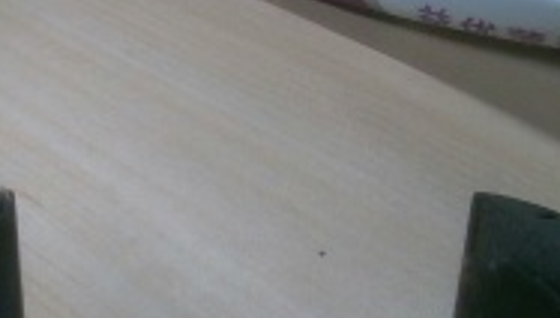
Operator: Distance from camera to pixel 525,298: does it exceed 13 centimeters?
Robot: No.
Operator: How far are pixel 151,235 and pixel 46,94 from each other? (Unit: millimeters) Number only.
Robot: 50
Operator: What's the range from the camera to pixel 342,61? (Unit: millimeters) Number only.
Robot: 172
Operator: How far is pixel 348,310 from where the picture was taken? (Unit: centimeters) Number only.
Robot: 13.6
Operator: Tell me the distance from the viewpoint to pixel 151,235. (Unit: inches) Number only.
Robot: 5.6
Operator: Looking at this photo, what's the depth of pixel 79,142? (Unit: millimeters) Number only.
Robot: 155
